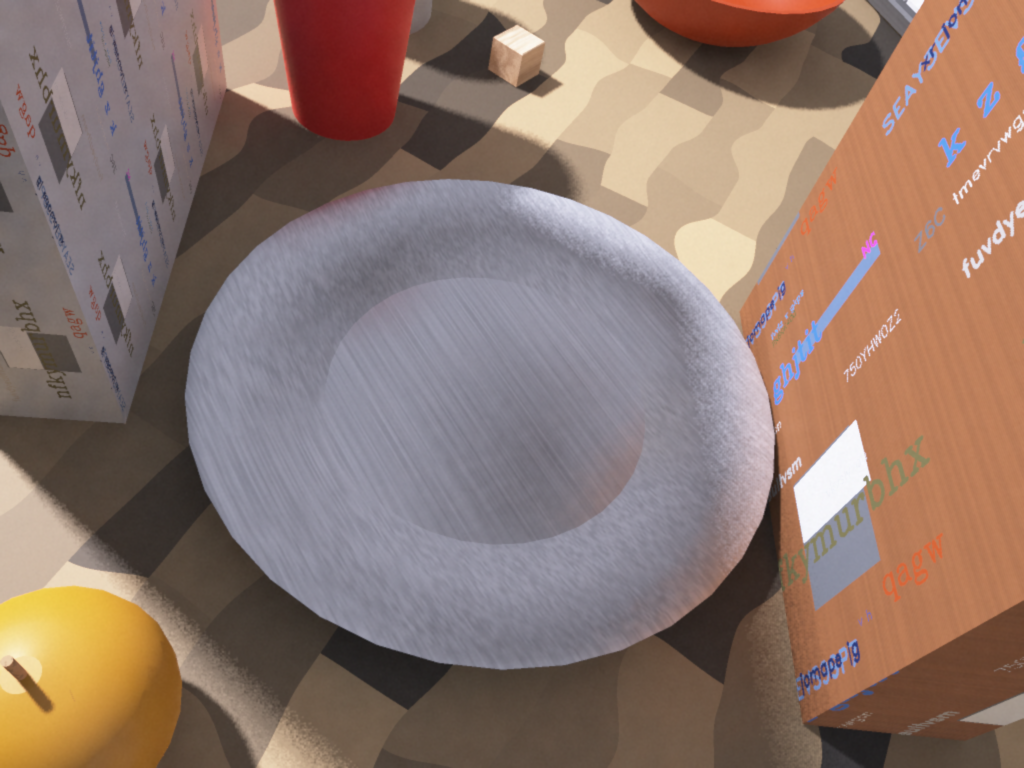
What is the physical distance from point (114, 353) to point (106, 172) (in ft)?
0.19

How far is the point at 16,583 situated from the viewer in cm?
25.2

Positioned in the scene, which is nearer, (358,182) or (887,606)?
(887,606)

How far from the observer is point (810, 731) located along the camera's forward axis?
26.6cm

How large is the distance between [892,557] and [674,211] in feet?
0.74

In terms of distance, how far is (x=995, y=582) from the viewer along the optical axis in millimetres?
189

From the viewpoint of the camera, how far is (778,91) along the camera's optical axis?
0.49 metres

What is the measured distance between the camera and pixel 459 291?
348mm

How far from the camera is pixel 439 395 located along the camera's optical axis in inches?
12.38

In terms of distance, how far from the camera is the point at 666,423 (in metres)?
0.32

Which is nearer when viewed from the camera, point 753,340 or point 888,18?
point 753,340

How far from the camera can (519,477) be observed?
0.981ft

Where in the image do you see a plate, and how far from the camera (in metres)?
(479, 424), 0.310 metres

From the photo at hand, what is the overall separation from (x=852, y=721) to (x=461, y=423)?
16.5 centimetres

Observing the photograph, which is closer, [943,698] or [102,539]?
[943,698]

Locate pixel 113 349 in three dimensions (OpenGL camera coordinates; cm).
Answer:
(-13.2, 1.1, -27.0)

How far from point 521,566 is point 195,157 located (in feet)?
0.75

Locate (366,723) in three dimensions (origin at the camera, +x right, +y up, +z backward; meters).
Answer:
(-0.044, -0.102, -0.245)
